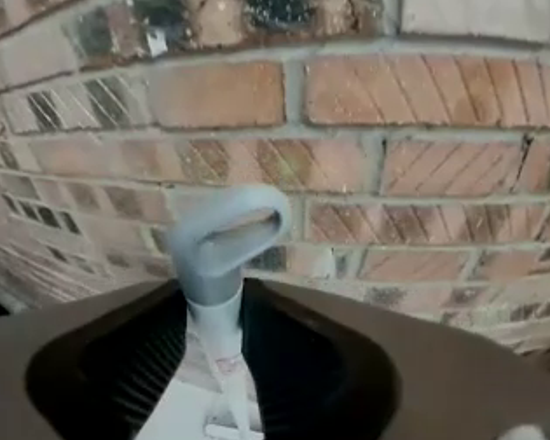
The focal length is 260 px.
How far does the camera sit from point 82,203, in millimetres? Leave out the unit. 291
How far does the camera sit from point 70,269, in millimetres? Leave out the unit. 456
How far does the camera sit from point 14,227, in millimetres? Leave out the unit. 413
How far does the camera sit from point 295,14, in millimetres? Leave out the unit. 128
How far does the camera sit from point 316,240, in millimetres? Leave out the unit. 261
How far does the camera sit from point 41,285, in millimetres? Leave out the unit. 624
